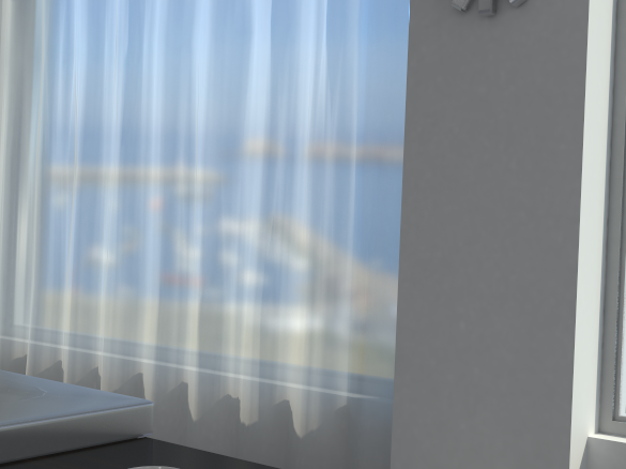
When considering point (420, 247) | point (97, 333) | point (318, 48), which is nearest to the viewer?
point (420, 247)

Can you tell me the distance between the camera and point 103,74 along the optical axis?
5049mm

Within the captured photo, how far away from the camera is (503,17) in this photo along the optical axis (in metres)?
3.46

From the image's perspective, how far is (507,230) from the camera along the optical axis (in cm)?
343

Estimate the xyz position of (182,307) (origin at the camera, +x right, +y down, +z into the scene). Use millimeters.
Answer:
(-630, 355, 4639)

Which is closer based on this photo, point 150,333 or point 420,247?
point 420,247

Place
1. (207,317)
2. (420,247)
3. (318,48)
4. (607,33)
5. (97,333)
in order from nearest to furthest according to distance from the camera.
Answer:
1. (607,33)
2. (420,247)
3. (318,48)
4. (207,317)
5. (97,333)

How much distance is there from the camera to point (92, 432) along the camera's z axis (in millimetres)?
1464

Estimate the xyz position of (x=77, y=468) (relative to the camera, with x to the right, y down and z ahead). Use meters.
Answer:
(-0.32, 0.32, 1.33)

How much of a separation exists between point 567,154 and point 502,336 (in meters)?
0.70

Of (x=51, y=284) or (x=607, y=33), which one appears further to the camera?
(x=51, y=284)

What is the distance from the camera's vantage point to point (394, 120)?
3.84m

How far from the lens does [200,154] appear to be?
4497 mm

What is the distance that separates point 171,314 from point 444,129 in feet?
5.80

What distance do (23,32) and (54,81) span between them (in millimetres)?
429

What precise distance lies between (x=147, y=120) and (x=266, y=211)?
985mm

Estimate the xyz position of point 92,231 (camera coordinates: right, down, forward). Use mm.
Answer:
(-1152, -14, 5050)

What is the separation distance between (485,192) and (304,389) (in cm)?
120

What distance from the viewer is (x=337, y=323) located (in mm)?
4040

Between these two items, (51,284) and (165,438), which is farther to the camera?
(51,284)

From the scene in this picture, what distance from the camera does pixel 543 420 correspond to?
3.32m

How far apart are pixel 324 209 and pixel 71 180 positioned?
1.78 metres

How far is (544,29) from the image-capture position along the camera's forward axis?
3.35 meters
